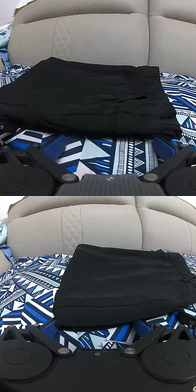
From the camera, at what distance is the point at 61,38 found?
1.624ft

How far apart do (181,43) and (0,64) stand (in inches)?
30.31

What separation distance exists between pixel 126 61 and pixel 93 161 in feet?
1.336

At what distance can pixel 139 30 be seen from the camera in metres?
0.448

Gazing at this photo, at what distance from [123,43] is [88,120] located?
396 mm

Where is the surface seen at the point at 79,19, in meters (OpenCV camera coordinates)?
(-0.076, -0.302, 0.480)

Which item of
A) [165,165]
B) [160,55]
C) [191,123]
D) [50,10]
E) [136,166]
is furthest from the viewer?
[50,10]

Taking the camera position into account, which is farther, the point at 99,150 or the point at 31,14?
the point at 31,14

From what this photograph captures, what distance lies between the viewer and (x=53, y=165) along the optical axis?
6.6 centimetres

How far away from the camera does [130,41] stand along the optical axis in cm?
45.6

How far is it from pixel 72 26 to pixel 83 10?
3.67 inches

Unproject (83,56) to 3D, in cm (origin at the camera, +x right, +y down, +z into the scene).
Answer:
(-5.5, -15.0, 49.1)

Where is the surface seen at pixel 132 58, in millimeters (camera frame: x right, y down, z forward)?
(117, -139, 468)

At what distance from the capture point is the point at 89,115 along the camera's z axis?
0.471 ft

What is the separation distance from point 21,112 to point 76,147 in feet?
0.241

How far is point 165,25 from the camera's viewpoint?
1.405 ft

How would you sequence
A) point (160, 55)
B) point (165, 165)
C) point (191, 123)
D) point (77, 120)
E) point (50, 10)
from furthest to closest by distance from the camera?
point (50, 10) → point (160, 55) → point (191, 123) → point (77, 120) → point (165, 165)

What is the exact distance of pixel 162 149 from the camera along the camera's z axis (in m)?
0.102

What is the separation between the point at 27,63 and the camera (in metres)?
0.555

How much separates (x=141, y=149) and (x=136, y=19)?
47.8cm

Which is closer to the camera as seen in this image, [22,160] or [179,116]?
[22,160]

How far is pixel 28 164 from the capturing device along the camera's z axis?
77 millimetres

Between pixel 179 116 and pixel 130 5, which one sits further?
pixel 130 5
